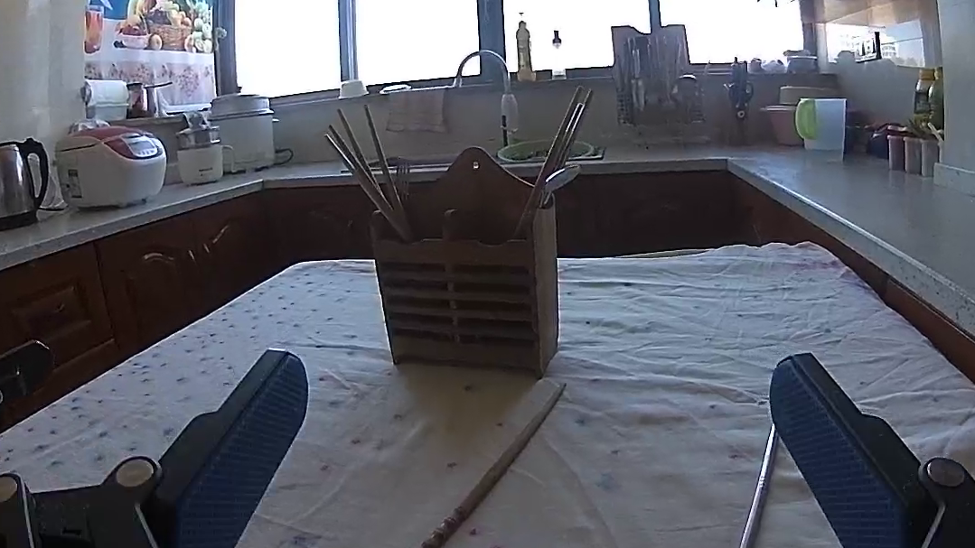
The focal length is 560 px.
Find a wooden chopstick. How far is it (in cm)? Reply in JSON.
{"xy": [475, 496], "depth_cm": 28.7}
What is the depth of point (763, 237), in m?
1.10
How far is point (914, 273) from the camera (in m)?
0.46
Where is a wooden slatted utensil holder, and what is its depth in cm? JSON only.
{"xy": [470, 292], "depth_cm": 45.0}
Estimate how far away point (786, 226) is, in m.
0.93
